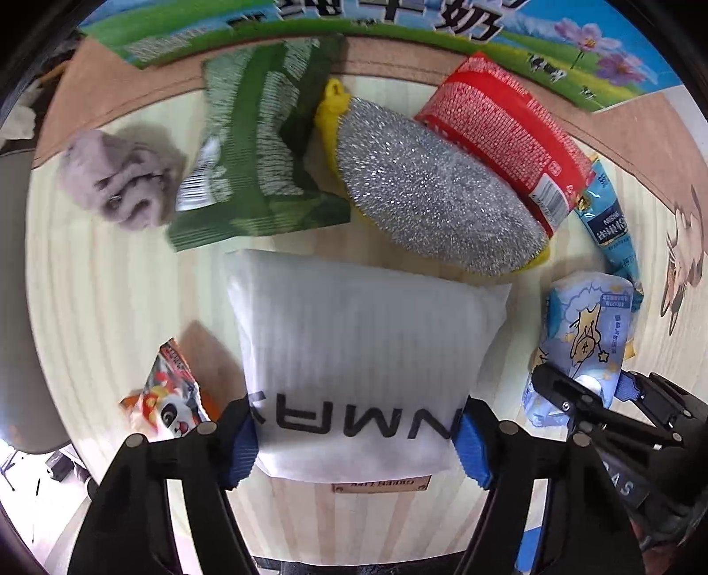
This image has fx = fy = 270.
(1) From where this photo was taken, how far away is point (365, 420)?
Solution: 8.4 cm.
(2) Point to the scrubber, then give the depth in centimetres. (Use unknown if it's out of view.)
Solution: (438, 195), 9.5 cm
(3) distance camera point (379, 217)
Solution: 10.0 cm.
